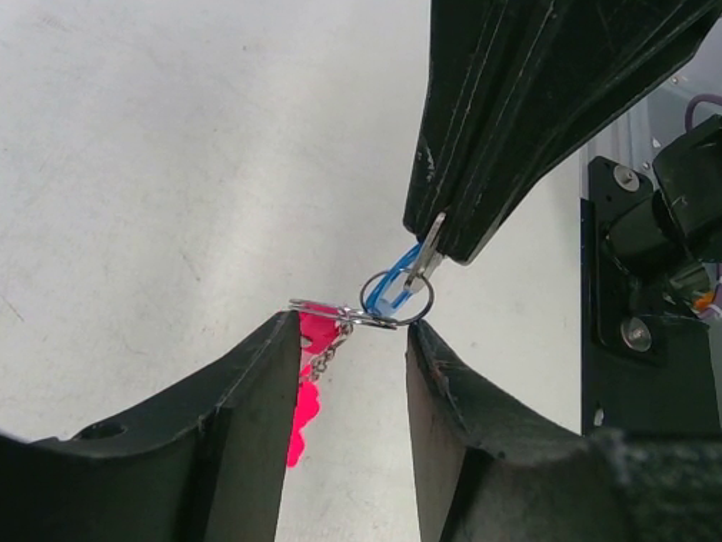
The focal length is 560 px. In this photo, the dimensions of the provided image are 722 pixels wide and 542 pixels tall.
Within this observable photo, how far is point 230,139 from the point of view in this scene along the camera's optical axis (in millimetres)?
402

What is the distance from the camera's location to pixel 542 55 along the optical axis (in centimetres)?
9.4

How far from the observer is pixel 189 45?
0.425 metres

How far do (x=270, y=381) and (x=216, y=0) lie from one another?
1.418 feet

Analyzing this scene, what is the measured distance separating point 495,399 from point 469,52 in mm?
61

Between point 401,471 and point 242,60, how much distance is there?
32.2 cm

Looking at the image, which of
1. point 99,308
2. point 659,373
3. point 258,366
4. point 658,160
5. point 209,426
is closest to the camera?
point 209,426

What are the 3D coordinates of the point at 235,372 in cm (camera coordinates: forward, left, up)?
(10.0, 2.2, -1.8)

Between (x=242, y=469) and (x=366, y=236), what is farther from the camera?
(x=366, y=236)

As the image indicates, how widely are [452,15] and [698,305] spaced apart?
1.557ft

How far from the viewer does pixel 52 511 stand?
4.3 centimetres

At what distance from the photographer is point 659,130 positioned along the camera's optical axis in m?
0.592

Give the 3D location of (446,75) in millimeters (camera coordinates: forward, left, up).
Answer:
(105, -16, 37)

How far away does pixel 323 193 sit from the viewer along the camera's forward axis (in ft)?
1.343

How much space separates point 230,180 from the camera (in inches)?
15.27

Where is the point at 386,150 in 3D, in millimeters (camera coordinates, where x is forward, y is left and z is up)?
(446, -21, 96)

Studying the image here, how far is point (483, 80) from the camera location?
0.102m

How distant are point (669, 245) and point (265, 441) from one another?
0.423 meters

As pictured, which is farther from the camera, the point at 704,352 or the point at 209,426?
the point at 704,352

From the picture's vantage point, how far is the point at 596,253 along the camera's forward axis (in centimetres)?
47.1

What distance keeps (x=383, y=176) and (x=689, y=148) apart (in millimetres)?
217

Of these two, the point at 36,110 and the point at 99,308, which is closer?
the point at 99,308

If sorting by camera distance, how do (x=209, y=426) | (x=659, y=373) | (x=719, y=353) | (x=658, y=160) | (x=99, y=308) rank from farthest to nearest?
(x=719, y=353) > (x=659, y=373) > (x=658, y=160) > (x=99, y=308) > (x=209, y=426)
